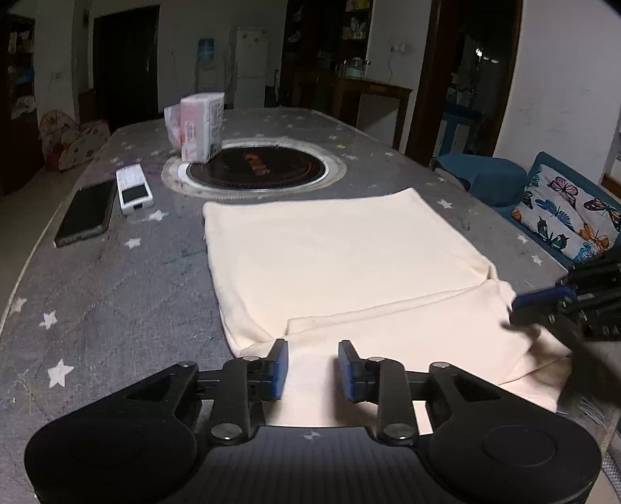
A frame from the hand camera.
- For this image, determine the depth of the spot at [154, 390]. Give it in cm. Digits only.
= 7.1
- For this image, determine the depth of the spot at [442, 126]. Give it in cm. Digits only.
= 264.6
- For this image, determine the depth of the spot at [88, 355]. Give it in cm. Digits only.
= 16.2
- For this image, determine the depth of the spot at [161, 334]. Give it in cm. Digits only.
= 19.0
- For this image, determine the depth of the spot at [365, 445]. Give it in cm. Digits only.
= 5.2
